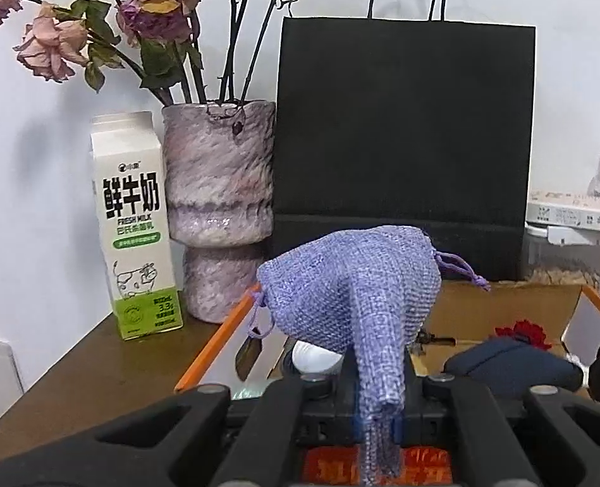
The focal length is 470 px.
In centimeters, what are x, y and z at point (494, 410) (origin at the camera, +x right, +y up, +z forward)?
(3.6, -3.2, 8.1)

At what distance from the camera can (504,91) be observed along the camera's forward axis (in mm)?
397

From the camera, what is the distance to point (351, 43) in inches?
16.77

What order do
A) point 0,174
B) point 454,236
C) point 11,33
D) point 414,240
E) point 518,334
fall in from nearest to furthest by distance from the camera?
point 414,240 < point 518,334 < point 454,236 < point 11,33 < point 0,174

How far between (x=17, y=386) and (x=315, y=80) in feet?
2.628

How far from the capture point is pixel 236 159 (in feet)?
1.523

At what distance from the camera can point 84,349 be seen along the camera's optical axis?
0.461 m

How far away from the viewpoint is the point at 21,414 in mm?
349

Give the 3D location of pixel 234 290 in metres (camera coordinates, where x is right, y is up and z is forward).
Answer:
(-0.072, -0.051, 0.513)

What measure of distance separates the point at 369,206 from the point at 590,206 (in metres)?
0.228

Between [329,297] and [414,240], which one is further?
[414,240]

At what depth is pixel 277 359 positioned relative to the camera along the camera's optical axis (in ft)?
1.449

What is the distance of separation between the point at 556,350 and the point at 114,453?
0.463m

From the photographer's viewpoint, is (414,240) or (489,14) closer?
(414,240)

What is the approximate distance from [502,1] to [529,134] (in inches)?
7.96

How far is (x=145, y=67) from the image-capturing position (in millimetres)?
452

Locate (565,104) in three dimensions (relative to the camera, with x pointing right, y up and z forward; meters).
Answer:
(0.319, 0.173, 0.492)

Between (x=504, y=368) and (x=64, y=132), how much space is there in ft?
2.096

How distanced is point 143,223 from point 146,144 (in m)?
0.080

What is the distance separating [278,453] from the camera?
7.0 cm

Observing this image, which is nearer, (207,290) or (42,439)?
(42,439)

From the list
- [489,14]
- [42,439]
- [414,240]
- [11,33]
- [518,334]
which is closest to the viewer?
[414,240]

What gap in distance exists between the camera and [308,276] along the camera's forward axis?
0.162 meters
